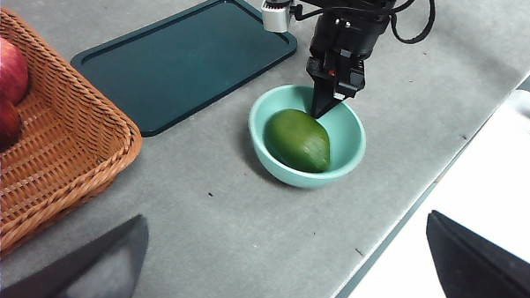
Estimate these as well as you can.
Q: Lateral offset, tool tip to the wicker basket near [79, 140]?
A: Something like 21.8 centimeters left.
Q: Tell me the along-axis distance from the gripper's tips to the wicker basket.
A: 28.1 centimeters from the fingertips.
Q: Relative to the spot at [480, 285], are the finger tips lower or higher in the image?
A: In the image, the finger tips appear higher than the spot at [480, 285].
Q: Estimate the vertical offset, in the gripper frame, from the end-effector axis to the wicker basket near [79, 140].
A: Move 8.8 centimeters down.
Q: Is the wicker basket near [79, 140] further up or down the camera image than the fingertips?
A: In the camera image, the wicker basket near [79, 140] appears further up.
